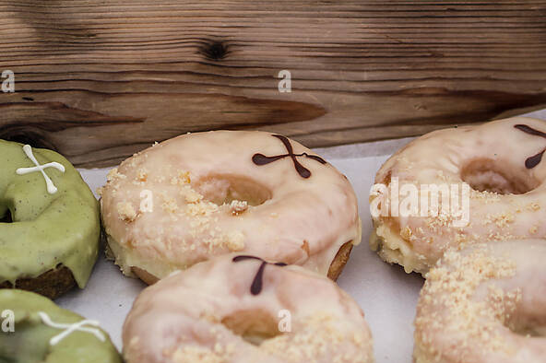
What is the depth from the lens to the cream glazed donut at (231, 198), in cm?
97.3
